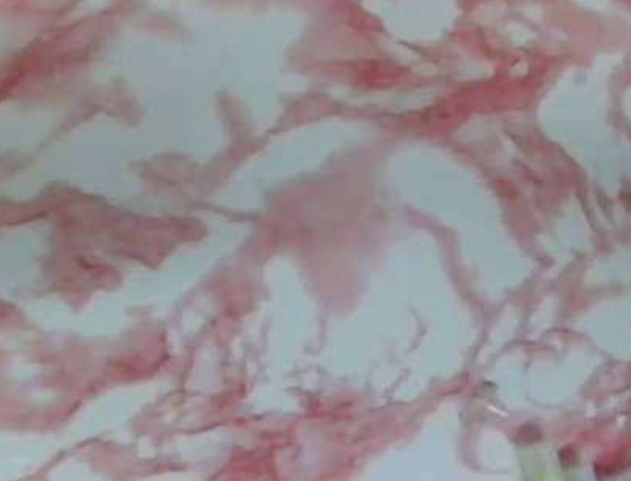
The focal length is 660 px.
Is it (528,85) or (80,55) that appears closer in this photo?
(80,55)

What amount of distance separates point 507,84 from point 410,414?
16.1 centimetres

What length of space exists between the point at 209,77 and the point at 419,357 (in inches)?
5.54

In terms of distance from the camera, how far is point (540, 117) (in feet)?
1.000

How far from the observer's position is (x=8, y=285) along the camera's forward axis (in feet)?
0.742

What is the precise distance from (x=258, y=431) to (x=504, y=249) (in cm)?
13.0

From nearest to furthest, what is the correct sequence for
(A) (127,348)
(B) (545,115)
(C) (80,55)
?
(A) (127,348), (C) (80,55), (B) (545,115)

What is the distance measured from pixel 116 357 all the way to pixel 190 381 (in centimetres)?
2.8

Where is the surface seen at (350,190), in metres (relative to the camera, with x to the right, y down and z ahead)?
(0.014, -0.020, 0.270)

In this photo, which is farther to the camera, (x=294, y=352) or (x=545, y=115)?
(x=545, y=115)

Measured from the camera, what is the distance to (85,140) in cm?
24.6

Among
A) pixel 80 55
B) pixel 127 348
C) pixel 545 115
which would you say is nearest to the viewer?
pixel 127 348

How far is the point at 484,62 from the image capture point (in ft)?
0.995

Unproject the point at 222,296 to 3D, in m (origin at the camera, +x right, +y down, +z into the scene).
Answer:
(-0.035, 0.021, 0.246)

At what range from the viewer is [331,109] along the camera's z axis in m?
0.277

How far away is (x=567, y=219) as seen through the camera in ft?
0.966

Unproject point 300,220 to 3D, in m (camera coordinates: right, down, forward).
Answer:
(-0.006, -0.008, 0.261)

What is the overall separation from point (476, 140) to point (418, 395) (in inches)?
4.55

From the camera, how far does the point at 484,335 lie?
26.9 cm

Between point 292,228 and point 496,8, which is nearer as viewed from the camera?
point 292,228

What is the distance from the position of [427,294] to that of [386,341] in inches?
1.05

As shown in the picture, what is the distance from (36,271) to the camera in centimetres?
23.0

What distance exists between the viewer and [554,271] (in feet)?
0.936
